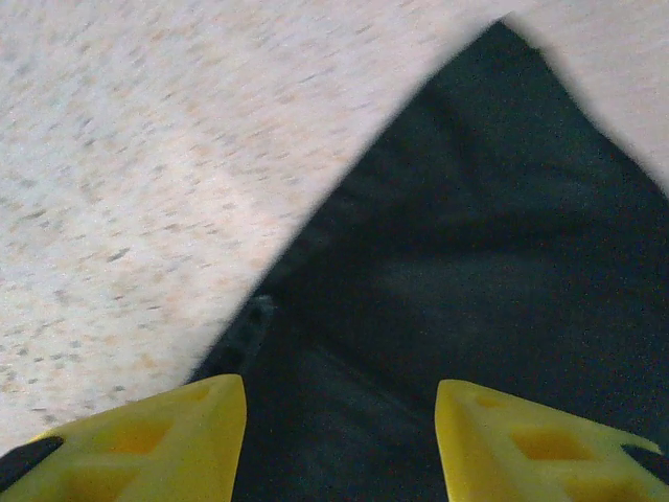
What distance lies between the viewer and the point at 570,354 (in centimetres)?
26.2

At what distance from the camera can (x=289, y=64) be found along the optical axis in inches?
7.93

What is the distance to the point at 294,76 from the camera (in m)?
0.202

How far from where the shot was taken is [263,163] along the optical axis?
19.3 cm

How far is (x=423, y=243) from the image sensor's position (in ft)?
0.733

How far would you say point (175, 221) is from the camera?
17.5 cm

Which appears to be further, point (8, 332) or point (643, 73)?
point (643, 73)

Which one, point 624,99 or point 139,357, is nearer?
point 139,357

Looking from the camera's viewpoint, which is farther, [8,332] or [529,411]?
[8,332]

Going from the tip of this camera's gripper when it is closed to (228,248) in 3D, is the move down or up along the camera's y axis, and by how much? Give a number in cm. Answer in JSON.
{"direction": "up", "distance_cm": 3.5}

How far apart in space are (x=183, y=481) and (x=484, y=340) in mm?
208

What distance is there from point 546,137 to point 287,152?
172 millimetres

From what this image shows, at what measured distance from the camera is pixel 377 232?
0.697 ft

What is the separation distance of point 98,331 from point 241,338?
0.057m

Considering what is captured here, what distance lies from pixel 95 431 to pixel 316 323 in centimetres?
13.4

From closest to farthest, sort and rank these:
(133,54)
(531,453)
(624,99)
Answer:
1. (531,453)
2. (133,54)
3. (624,99)

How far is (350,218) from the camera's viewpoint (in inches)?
8.16

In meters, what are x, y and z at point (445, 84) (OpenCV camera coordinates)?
(0.065, -0.097, 0.237)

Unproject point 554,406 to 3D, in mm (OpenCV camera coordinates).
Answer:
(139, 98, 254)

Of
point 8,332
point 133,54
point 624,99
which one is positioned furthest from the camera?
point 624,99

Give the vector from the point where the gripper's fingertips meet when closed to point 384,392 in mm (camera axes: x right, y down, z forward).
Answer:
(24, 38, 115)

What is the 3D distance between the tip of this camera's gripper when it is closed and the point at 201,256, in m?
0.109

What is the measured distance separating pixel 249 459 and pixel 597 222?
0.868 ft

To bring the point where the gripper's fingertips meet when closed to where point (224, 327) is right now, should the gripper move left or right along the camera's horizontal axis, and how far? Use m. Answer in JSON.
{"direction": "left", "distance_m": 0.050}

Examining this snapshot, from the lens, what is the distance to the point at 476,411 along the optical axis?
73 mm

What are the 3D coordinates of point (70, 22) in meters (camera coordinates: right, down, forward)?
(-0.108, -0.093, 0.165)

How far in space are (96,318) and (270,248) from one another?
77 millimetres
